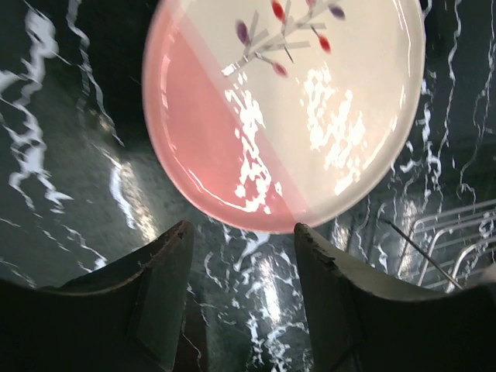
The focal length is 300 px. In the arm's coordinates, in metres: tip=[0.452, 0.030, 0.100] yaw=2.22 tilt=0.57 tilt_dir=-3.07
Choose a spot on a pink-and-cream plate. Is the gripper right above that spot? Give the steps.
Pink-and-cream plate: at (287, 108)
Going straight down, the gripper lands at: (210, 176)
Offset right in the image ≈ 0.056 m
Offset up in the image ≈ 0.045 m
Image right, in the arm's axes = (cos(yaw), sin(yaw)) = (cos(2.22), sin(2.22)) = (-0.605, 0.797)
Image up, in the arm's axes = (-sin(yaw), cos(yaw)) = (-0.797, -0.605)
Move = offset right * image right + offset up * image up = 0.056 * (-0.605, 0.797) + 0.045 * (-0.797, -0.605) = (-0.070, 0.017) m
Target = tip + move = (0.452, 0.030) + (-0.070, 0.017) = (0.382, 0.047) m
Distance to move = sqrt((-0.070)^2 + 0.017^2) = 0.072 m
Lined up (within 0.02 m)? 0.072 >= 0.02, so no
